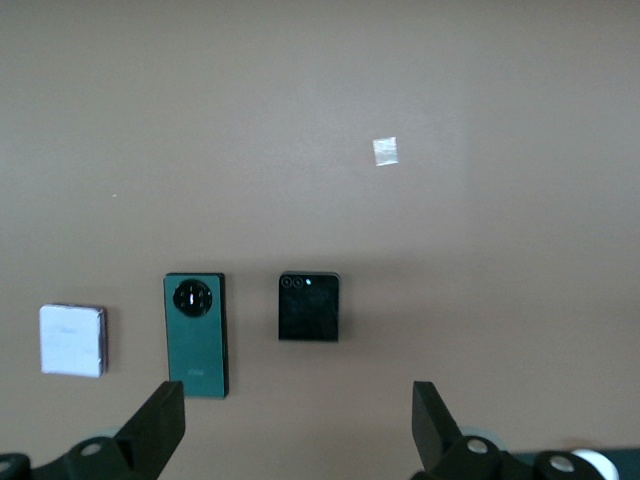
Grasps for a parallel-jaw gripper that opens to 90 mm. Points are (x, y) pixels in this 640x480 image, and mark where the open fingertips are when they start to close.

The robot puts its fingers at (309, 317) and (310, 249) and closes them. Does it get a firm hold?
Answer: No

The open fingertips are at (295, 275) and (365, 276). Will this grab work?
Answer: No

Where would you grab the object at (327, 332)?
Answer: [[271, 303], [346, 307]]

